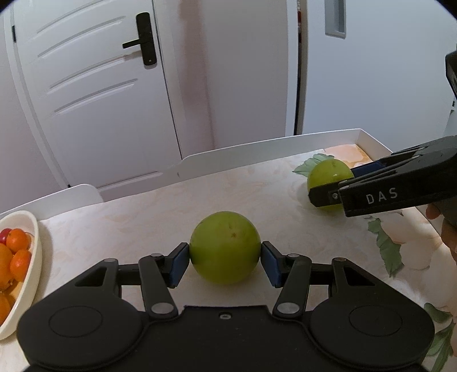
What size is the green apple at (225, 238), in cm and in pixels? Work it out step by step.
Real size ≈ 4.8 cm
Edges: (225, 211), (225, 284)
Size in pixels = 284 - 211 = 73 px
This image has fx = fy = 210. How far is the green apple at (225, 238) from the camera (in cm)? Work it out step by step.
Depth = focal length · real size / size in pixels = 210 · 4.8 / 73 = 13.8 cm
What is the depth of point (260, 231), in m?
0.199
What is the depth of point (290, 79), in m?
0.273
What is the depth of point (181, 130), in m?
1.095
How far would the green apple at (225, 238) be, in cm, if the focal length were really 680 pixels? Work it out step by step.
Depth = focal length · real size / size in pixels = 680 · 4.8 / 73 = 44.7 cm
